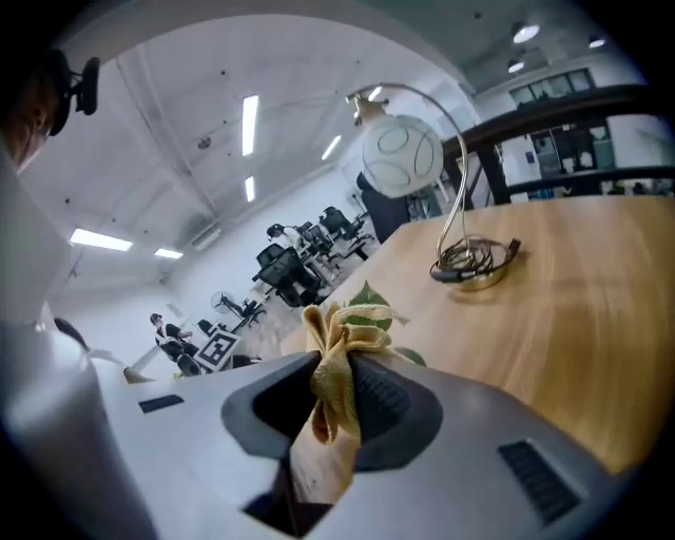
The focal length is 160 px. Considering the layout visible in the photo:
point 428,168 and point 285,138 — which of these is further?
point 285,138

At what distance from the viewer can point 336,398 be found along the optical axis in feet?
0.267

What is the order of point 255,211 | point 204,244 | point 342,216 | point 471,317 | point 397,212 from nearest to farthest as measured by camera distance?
point 471,317, point 397,212, point 342,216, point 204,244, point 255,211

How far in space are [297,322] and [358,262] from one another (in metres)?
1.554

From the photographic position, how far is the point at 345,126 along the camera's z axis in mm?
4122

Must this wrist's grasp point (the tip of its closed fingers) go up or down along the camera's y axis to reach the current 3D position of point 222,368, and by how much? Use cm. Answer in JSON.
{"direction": "down", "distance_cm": 7.8}

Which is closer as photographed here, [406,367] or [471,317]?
[406,367]

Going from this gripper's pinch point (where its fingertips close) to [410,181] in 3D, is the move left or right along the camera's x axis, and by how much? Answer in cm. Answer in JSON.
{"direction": "right", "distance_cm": 10.9}

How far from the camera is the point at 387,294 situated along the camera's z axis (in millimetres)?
411

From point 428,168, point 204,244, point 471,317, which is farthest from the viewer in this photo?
point 204,244

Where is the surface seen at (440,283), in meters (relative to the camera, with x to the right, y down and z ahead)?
(0.230, 0.022, 0.317)

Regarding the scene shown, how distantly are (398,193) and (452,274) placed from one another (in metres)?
0.179

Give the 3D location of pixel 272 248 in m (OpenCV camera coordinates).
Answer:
(-0.695, -0.270, 1.648)

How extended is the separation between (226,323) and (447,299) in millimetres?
5828

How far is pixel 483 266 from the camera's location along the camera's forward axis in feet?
0.766

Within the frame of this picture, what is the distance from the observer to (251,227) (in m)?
4.707

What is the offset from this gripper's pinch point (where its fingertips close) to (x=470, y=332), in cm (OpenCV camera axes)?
(21.3, 3.8, 8.7)

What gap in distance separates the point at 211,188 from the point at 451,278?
5.015 meters

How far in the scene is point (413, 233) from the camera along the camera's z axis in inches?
23.95

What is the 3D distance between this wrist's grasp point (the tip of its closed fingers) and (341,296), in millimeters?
462

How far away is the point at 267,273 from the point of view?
168.3 cm

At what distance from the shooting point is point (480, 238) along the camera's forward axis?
325mm

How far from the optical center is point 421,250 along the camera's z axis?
47.5cm

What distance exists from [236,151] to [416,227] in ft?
14.127

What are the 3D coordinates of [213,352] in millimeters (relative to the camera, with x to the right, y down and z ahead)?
(-183, 119, 188)

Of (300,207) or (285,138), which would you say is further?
(300,207)

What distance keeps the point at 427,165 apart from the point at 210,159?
4203 mm
